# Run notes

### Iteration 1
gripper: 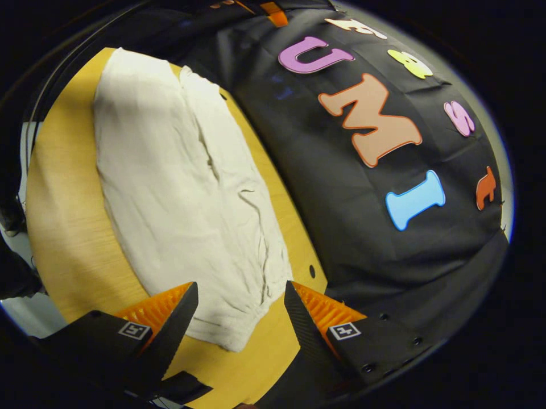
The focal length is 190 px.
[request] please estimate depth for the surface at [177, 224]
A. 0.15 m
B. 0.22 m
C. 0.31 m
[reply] B.
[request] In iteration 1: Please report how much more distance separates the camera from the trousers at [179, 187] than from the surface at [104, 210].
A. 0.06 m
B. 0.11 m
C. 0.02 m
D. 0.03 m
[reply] B.
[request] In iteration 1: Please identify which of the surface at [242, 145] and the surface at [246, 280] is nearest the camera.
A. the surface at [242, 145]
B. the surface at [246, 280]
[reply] B.

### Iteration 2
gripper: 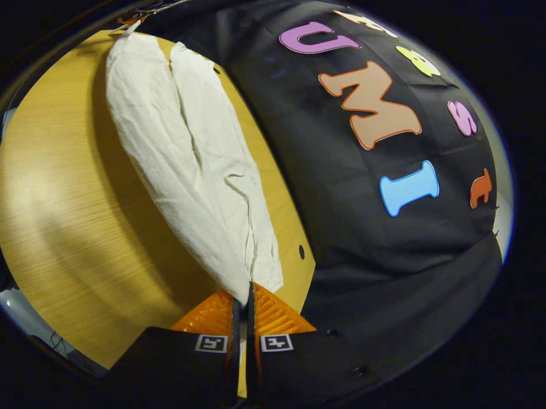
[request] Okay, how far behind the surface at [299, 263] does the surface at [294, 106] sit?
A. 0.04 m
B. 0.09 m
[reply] B.
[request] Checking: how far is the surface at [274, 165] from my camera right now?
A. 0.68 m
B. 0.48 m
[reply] A.
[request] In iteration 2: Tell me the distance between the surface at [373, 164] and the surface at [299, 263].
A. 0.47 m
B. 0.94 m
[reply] A.

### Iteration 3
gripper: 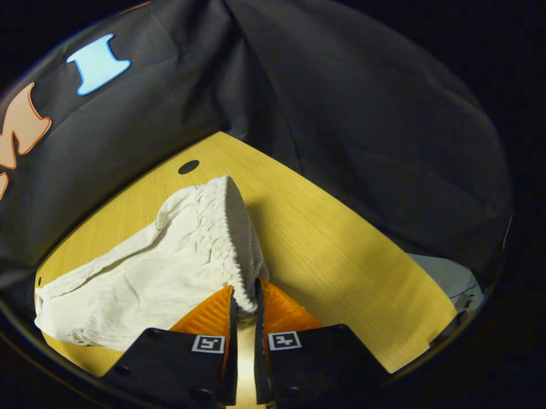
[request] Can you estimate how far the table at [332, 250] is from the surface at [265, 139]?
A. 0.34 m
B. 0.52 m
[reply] B.
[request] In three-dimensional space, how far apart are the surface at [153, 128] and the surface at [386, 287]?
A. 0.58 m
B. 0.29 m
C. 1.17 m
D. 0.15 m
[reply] A.
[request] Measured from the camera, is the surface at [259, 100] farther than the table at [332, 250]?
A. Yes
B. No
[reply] A.
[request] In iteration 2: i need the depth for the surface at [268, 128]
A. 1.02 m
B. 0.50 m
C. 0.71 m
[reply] C.
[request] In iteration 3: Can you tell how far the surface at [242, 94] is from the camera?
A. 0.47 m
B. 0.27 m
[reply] A.
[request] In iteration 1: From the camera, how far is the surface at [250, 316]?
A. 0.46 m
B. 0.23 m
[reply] B.
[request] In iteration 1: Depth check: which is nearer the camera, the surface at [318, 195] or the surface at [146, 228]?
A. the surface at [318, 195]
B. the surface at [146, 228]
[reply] B.
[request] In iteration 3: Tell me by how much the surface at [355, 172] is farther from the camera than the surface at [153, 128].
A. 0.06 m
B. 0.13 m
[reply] B.
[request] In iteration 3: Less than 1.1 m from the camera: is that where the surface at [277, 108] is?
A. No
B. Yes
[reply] B.
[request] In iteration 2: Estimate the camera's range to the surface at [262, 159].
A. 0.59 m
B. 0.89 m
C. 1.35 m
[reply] A.
